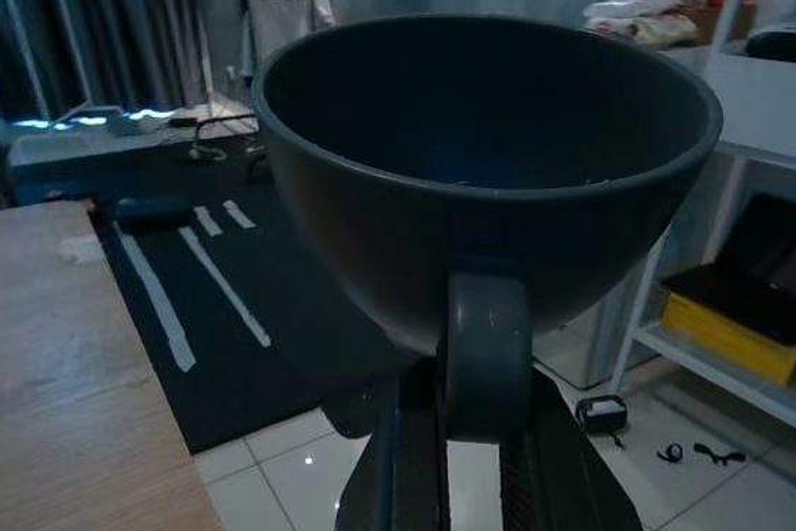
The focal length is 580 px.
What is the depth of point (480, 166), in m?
0.16
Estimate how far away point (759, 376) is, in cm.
102.6
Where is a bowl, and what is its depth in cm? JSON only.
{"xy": [490, 149], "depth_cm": 16.0}
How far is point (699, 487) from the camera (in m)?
1.05
